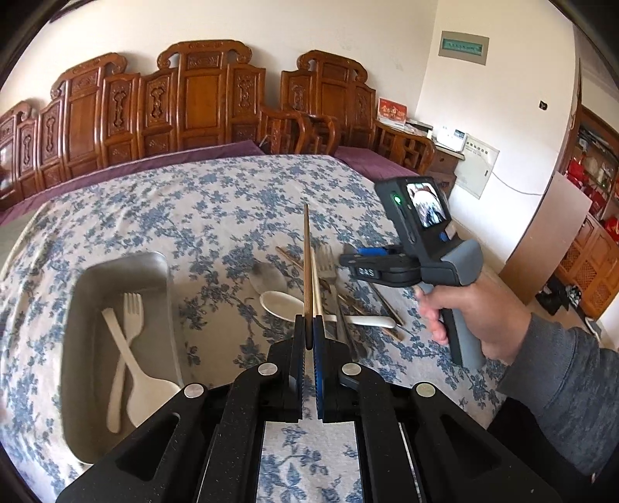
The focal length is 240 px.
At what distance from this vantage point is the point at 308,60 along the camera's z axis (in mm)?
1051

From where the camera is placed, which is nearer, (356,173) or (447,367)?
(447,367)

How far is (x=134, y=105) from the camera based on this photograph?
0.76 meters

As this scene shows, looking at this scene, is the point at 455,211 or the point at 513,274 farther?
the point at 455,211

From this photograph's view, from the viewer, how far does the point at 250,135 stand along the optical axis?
1.16 metres

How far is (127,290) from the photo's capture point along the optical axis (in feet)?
0.73

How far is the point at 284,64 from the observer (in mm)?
1039

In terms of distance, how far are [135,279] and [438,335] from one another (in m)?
0.35

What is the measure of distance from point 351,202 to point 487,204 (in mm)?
1514

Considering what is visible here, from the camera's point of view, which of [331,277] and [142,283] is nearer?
[142,283]

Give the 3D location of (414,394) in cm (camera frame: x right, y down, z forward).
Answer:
(3.5, 4.3, 6.5)

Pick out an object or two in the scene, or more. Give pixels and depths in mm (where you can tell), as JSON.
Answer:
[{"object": "grey sleeve", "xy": [568, 390]}, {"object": "dark brown wooden chopstick", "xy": [307, 260]}, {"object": "cream plastic spoon", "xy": [143, 383], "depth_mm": 159}, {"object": "cream plastic fork", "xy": [134, 317], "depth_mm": 203}, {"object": "rectangular grey metal tray", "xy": [116, 271], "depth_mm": 205}]

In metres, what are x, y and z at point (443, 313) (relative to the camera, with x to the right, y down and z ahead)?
(0.141, 0.053, 0.218)

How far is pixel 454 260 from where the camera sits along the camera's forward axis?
0.17 meters

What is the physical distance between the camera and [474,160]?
52.47 inches

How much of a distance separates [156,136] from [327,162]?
36.56 inches

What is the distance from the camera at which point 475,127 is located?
1.23 metres

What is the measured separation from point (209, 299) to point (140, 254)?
9.6 centimetres
